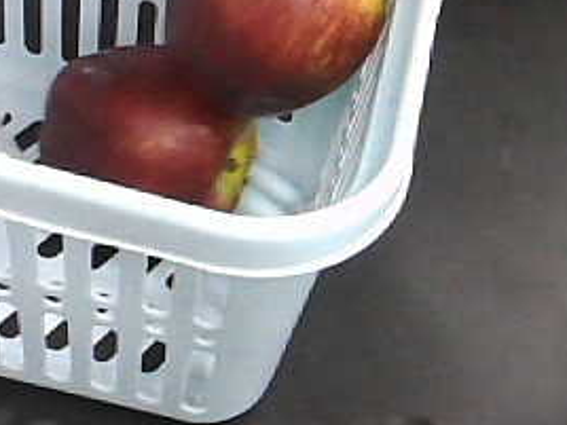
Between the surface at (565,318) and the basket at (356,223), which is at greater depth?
the surface at (565,318)
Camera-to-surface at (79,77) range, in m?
0.420 m
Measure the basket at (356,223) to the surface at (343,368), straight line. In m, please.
0.157 m
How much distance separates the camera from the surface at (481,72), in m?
0.558 m
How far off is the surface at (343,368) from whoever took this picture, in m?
0.424 m
